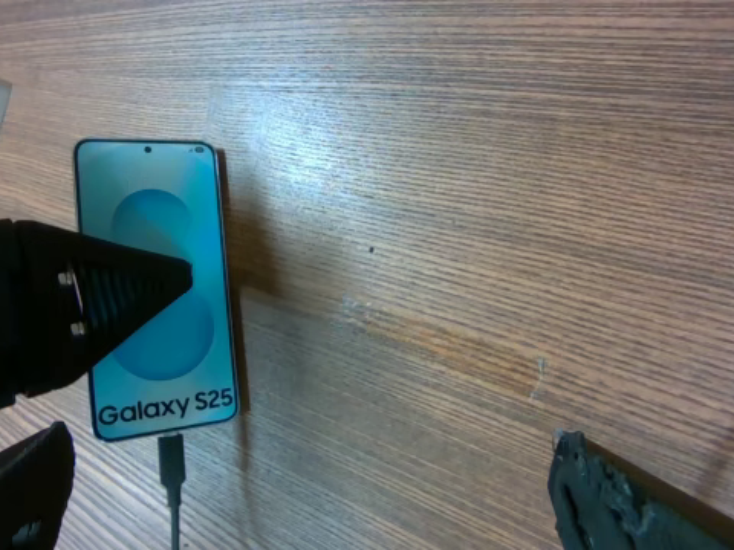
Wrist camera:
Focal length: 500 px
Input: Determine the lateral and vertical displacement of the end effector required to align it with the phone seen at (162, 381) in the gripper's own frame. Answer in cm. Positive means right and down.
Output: -7.1, 7.1
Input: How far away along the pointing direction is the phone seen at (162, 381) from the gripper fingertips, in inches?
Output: 4.6
